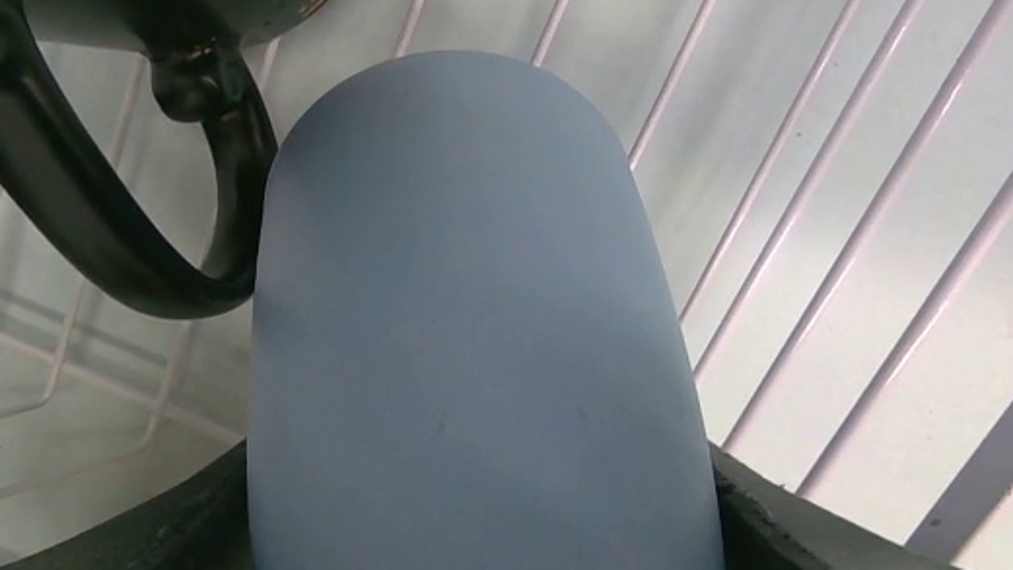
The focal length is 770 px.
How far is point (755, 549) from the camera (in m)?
0.092
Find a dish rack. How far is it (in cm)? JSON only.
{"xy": [846, 72], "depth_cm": 18.8}
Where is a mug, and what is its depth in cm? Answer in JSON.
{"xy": [489, 561], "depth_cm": 7.8}
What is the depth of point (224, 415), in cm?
23.4
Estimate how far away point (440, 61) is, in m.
0.116
